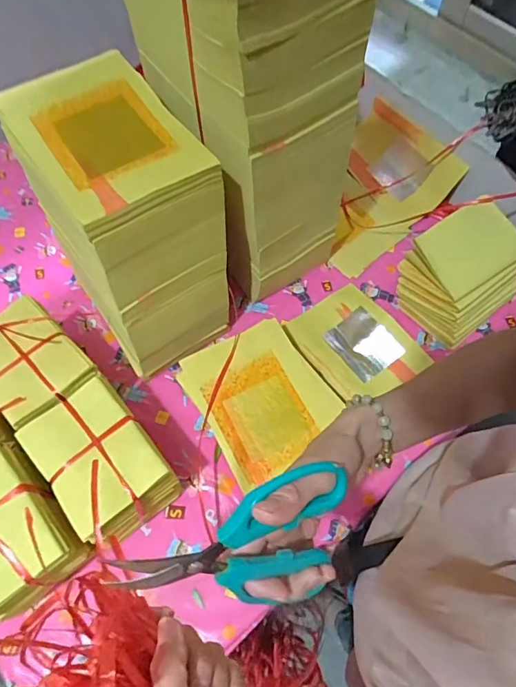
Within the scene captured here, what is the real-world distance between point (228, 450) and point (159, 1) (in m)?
0.520

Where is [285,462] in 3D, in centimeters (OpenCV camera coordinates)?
(3.6, 15.6, 60.1)

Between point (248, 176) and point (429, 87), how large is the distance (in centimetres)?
44.7

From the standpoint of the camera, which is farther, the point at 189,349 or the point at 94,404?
the point at 189,349

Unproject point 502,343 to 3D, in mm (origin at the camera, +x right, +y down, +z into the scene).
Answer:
(217, 0, 407)

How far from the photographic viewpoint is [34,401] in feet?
1.896

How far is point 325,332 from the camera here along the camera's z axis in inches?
29.43

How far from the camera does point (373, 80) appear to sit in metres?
0.868

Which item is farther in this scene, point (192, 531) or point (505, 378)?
point (192, 531)

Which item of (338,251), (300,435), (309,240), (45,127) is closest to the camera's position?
(45,127)

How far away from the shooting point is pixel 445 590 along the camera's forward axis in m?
0.297

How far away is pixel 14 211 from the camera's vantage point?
2.889ft

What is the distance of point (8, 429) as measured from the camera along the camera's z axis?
0.565 meters

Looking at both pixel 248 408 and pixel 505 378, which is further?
pixel 248 408

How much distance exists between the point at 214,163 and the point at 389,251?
0.441 meters

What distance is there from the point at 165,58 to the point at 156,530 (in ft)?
1.956

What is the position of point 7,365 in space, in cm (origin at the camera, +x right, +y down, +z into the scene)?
(-32.1, 2.9, 59.4)

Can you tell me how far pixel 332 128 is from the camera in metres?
0.530

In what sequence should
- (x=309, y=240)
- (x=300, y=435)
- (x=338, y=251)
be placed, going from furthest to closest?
(x=338, y=251) → (x=309, y=240) → (x=300, y=435)

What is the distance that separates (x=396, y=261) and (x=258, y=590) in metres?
0.632

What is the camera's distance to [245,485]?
59.3 cm

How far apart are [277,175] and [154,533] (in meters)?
0.495

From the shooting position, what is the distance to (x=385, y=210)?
0.826 metres
